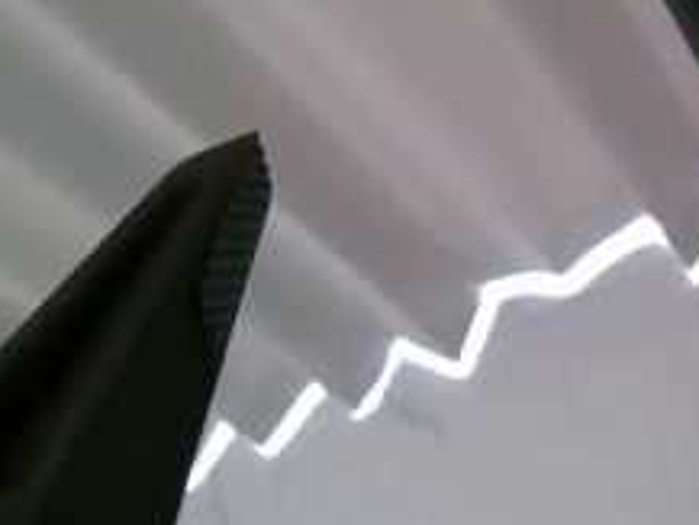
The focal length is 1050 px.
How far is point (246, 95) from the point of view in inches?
49.04

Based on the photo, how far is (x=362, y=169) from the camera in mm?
1339

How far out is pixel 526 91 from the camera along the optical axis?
4.004 ft

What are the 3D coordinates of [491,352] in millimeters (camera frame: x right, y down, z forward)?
(210, 131, 1505)

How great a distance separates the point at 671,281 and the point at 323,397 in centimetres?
57.2

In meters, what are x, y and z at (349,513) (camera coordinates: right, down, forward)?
(0.011, 0.348, 1.502)

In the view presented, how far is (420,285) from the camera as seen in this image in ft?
4.884

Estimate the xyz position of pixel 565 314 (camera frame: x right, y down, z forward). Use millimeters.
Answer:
(309, 75, 1458)

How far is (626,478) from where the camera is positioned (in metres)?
1.253

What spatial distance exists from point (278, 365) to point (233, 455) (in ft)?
0.645

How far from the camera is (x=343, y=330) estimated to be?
154.5 cm

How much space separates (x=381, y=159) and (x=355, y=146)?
3.8 cm

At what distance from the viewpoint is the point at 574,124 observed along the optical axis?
4.077 feet

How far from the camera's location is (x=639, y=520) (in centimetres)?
120.8

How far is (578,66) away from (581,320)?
1.348ft

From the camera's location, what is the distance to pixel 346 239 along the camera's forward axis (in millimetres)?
1414
